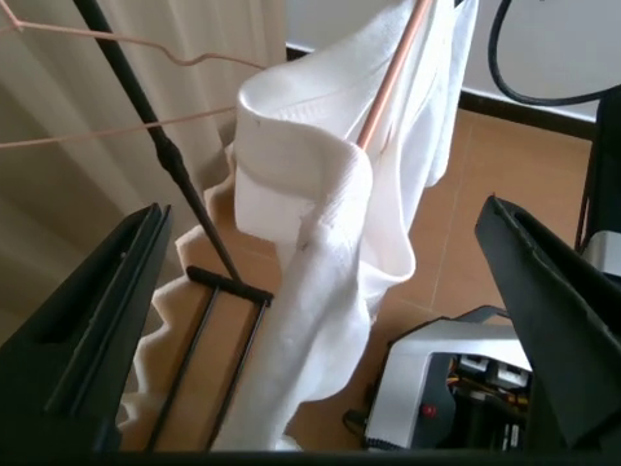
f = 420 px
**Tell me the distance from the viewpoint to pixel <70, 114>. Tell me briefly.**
Somewhere near 71.0 cm.

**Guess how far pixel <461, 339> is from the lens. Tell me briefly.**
Around 106.3 cm.

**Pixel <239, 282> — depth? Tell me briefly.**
Approximately 128.7 cm.

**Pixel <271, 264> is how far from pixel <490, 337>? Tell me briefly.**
I'd say 70.6 cm.

